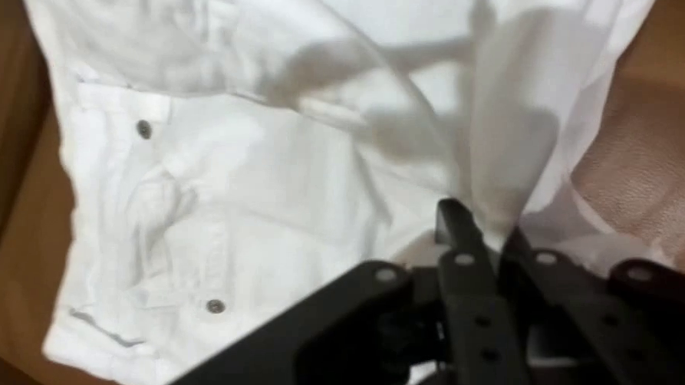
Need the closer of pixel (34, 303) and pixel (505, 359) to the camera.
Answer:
pixel (505, 359)
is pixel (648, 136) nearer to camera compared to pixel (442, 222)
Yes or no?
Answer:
No.
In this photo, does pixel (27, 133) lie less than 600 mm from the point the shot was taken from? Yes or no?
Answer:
Yes.
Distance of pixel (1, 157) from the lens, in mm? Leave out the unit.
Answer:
346
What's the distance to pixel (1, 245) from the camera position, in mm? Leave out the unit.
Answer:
390
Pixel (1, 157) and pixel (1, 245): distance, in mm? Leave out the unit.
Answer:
76
